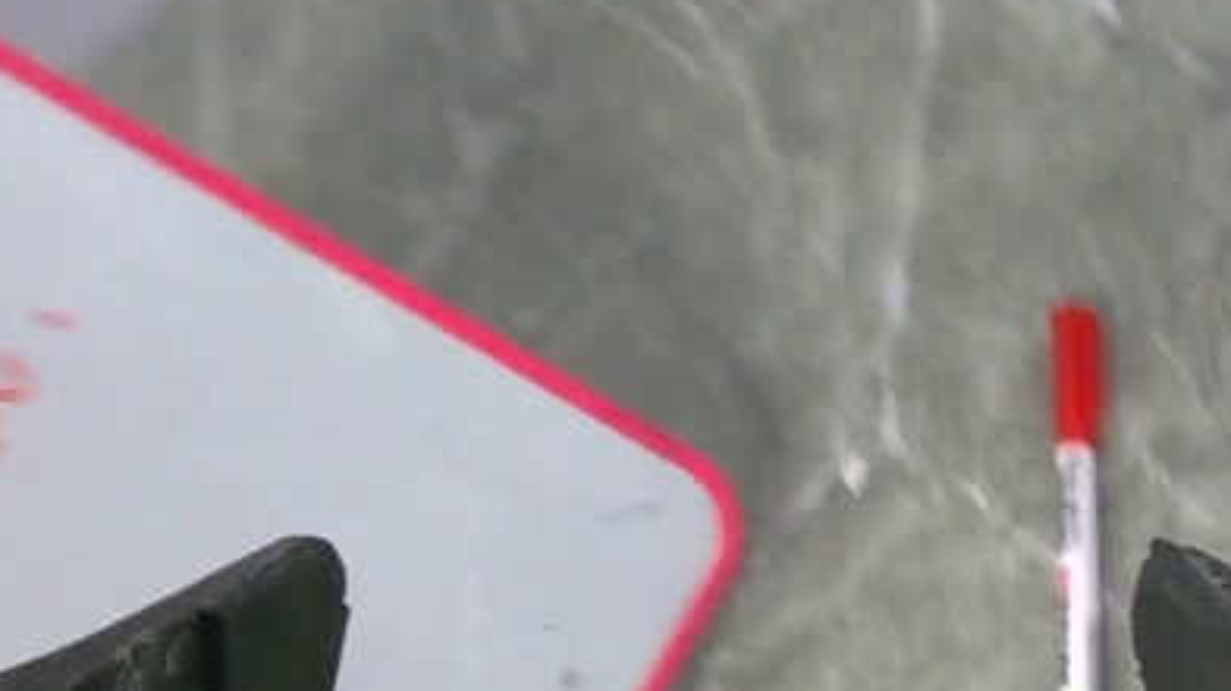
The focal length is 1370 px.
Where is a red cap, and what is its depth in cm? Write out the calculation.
Position in the image: (1069, 315)
Edge pixels: (1075, 303), (1075, 441)
Span in pixels = 441 - 303 = 138 px
True span ~ 3.8 cm
Distance from the camera = focal length * true span / span in pixels = 1370 * 3.8 / 138 = 37.7 cm
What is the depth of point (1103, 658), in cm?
34.2
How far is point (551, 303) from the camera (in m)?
0.45
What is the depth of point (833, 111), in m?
0.43
